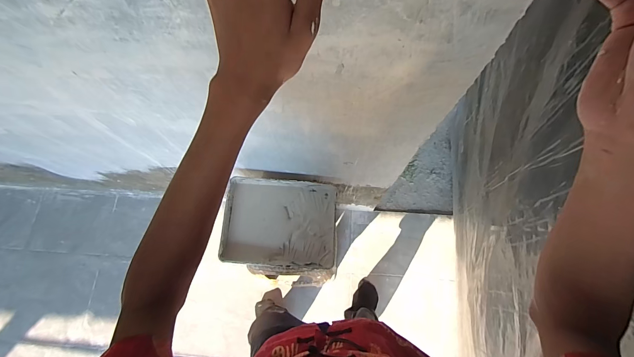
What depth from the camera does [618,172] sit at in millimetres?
172

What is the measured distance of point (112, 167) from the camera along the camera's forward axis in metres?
1.158

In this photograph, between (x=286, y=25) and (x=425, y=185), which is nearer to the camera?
(x=286, y=25)

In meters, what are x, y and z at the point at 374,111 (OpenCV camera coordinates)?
(0.112, -0.131, 0.599)

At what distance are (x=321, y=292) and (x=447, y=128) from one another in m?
1.028

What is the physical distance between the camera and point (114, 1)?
398 mm

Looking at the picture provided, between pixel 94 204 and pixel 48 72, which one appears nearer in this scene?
pixel 48 72

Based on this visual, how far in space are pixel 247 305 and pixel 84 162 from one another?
0.847 meters

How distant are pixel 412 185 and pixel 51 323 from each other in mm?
1750

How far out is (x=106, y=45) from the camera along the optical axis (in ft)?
1.552

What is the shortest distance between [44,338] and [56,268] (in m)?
0.330

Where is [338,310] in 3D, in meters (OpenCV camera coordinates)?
(0.095, 0.570, 1.294)

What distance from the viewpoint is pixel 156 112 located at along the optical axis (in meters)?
0.674

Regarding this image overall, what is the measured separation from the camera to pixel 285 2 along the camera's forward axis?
21.2cm

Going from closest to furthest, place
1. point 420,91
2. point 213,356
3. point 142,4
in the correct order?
point 142,4 < point 420,91 < point 213,356

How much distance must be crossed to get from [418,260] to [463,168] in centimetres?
47.1

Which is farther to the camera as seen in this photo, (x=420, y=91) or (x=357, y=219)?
(x=357, y=219)

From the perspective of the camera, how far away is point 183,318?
1.307 m

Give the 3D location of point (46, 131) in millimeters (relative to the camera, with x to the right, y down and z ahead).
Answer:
(-708, -122, 780)

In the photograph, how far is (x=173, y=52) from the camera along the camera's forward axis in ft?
1.594

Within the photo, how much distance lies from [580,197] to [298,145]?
63.1 cm

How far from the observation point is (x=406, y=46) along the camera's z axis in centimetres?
43.9

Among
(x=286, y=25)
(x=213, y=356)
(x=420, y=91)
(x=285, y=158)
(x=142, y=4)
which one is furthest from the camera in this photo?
(x=213, y=356)
